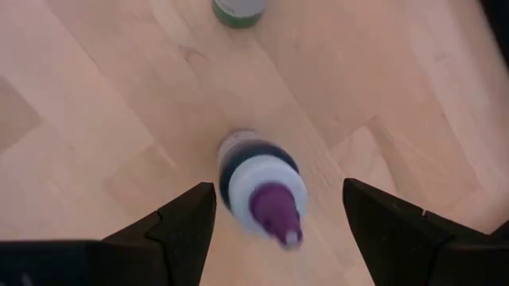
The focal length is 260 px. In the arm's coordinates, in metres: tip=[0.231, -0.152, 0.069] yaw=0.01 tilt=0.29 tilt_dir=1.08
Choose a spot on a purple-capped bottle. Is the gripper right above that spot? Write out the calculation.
Purple-capped bottle: pixel (262, 187)
Going straight down, the gripper lands at: (281, 188)
Offset right in the picture ≈ -0.009 m
Offset up in the picture ≈ 0.004 m
Picture right, in the arm's axes = (cos(yaw), sin(yaw)) = (cos(0.01), sin(0.01)) = (1.000, 0.010)
Picture up, in the arm's axes = (-sin(yaw), cos(yaw)) = (-0.010, 1.000)
Move = offset right × picture right + offset up × picture up = -0.009 × (1.000, 0.010) + 0.004 × (-0.010, 1.000) = (-0.009, 0.004) m
New position = tip + move = (0.231, -0.152) + (-0.009, 0.004) = (0.222, -0.148) m
Length of the move = √((-0.009)² + 0.004²) = 0.010 m
Lined up (within 0.02 m)? 0.010 < 0.02, so yes
